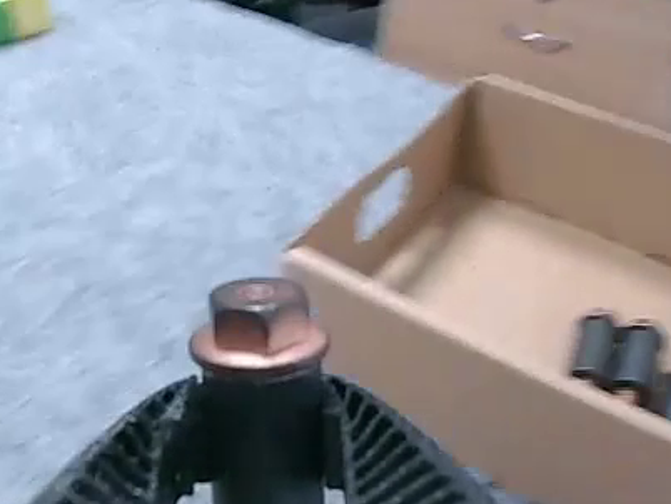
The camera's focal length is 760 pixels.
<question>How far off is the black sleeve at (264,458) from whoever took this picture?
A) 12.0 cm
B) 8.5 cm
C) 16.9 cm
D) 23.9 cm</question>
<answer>A) 12.0 cm</answer>
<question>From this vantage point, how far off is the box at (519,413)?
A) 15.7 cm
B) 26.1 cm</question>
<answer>B) 26.1 cm</answer>
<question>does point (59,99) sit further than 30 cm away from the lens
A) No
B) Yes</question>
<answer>B) Yes</answer>
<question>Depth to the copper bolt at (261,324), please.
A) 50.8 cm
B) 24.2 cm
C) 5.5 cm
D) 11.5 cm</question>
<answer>D) 11.5 cm</answer>
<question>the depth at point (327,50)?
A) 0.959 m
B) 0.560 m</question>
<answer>B) 0.560 m</answer>
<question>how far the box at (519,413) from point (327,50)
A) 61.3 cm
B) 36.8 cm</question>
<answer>B) 36.8 cm</answer>
